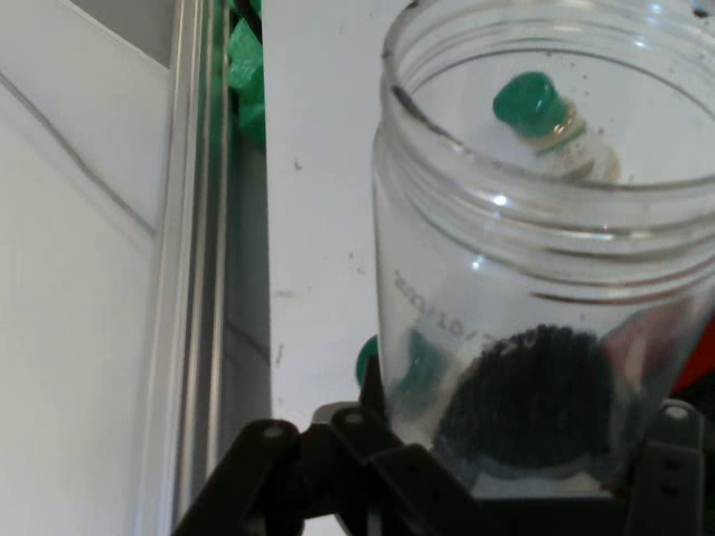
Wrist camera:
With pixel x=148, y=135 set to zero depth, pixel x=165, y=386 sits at -0.18m.
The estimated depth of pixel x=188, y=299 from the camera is 0.68m.
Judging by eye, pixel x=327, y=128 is 0.62m from the camera.
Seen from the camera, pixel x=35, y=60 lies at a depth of 0.73m.
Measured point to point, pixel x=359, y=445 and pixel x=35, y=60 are 0.74m apart.
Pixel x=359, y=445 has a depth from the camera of 0.12m.
